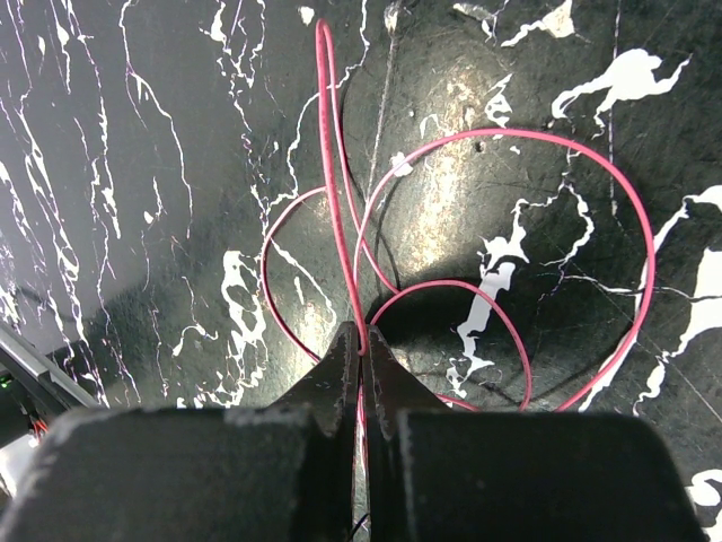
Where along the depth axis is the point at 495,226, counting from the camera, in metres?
0.114 m.
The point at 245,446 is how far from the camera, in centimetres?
3.3 cm.
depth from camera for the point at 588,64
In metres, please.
0.090 m.
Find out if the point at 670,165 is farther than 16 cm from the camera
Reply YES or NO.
NO.
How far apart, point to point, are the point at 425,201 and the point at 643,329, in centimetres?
6.2 cm.
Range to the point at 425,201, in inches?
4.8 in.
